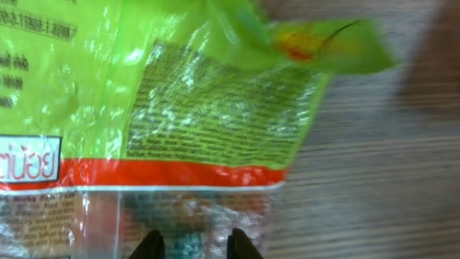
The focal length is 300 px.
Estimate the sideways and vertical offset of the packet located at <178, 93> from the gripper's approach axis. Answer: left 0.6 cm; up 4.0 cm
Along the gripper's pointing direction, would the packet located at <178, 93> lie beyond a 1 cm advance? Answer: yes
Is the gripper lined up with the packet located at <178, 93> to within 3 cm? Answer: no
